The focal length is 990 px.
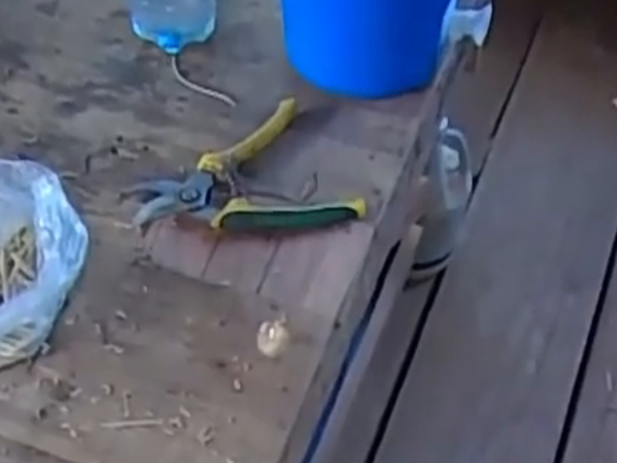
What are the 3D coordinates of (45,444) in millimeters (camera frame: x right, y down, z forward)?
(-184, 149, 677)

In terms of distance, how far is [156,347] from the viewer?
0.730 meters

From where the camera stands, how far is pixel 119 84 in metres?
0.906

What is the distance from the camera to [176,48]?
941 mm

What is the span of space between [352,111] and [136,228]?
22.9 centimetres

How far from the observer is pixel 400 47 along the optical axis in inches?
43.53

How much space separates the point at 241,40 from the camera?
0.945 m

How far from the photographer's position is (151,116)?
0.884 metres

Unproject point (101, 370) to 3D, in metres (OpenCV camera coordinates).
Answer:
(-0.152, 0.102, 0.714)

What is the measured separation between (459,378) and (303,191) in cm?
99.8

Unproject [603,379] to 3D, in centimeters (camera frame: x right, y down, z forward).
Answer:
(46.4, 23.5, 157.8)

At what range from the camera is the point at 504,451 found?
1.492m

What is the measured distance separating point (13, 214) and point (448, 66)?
43.4 centimetres

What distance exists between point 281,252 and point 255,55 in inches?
8.76

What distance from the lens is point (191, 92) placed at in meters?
0.904

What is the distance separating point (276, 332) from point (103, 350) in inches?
5.12

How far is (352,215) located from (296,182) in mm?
62

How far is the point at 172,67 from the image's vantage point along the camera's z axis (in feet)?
3.030
